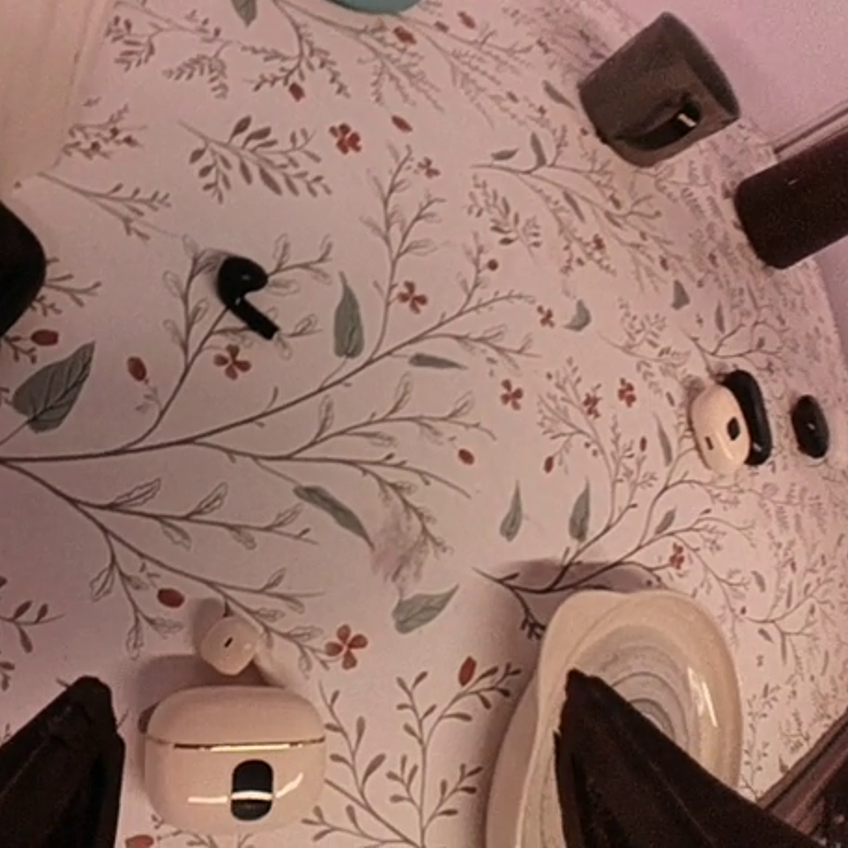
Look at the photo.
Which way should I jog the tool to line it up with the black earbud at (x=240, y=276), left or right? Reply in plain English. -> Left.
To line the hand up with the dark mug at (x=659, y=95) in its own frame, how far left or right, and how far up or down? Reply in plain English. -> You'd move 8.1 inches right and 4.4 inches up.
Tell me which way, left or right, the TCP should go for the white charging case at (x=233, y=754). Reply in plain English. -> The white charging case at (x=233, y=754)? left.
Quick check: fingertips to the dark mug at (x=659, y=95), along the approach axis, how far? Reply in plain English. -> 13.0 inches.
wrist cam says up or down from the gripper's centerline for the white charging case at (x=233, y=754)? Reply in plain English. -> It's down.
